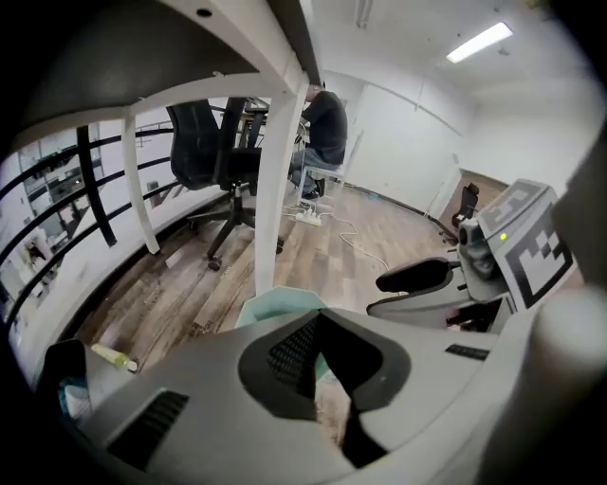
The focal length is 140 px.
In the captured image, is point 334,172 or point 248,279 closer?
point 248,279

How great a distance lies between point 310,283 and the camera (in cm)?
70.1

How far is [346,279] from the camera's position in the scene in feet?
2.563

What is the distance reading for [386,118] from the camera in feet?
6.734

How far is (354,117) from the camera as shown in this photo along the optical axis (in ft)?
7.387

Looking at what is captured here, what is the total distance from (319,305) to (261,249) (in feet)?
0.692

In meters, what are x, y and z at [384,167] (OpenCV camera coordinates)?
(1.414, -1.451, 2.550)

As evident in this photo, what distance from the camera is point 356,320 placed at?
8.1 centimetres

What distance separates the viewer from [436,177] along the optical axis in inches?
94.33

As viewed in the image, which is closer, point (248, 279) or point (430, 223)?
point (248, 279)

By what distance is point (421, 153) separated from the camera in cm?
224.4

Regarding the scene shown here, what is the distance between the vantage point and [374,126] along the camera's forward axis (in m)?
2.183

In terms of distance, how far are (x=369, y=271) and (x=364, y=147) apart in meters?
2.601

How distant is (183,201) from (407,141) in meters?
3.501

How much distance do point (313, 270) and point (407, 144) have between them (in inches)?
121.89

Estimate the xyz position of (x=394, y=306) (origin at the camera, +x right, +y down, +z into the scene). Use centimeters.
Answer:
(7.1, 6.1, 11.1)

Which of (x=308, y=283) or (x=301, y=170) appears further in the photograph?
(x=301, y=170)

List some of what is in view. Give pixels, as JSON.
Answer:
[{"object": "small bottle", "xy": [115, 356]}]
